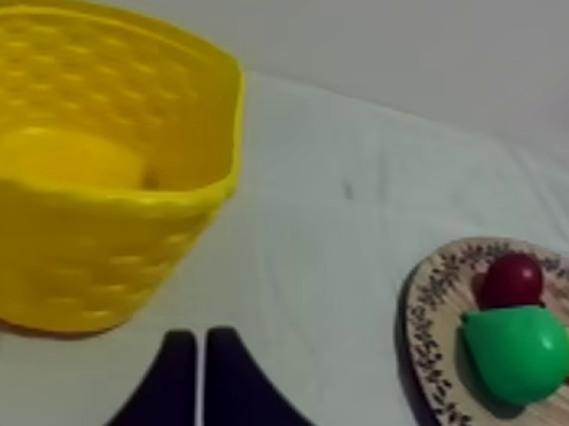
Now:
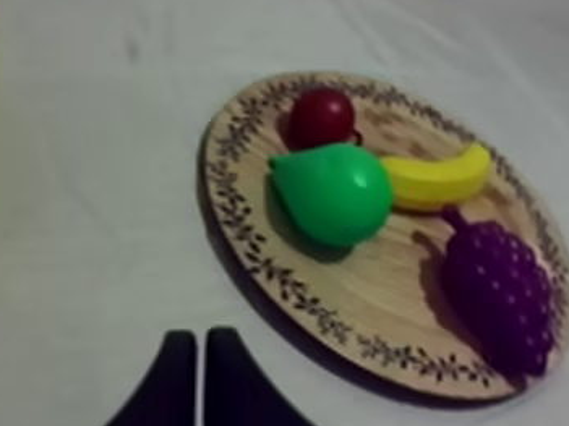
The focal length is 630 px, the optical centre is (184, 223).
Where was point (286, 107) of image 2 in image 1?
[481, 268]
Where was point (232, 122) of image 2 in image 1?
[433, 273]
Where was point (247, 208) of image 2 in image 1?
[438, 354]
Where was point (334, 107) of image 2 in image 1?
[527, 274]
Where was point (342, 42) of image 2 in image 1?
[534, 217]
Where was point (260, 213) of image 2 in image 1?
[449, 360]
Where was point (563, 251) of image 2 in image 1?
out of view
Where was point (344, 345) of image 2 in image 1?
out of view
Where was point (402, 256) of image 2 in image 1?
[566, 424]
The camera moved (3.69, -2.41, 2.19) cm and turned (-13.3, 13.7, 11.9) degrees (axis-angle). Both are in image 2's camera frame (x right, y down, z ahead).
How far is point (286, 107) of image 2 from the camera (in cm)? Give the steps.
Match in image 1: (481, 268)
Lens distortion: too large to triangulate
Depth by eye: about 50.0 cm
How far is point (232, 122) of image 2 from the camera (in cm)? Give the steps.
Match in image 1: (433, 273)
Lens distortion: too large to triangulate
Depth by eye: about 46.7 cm
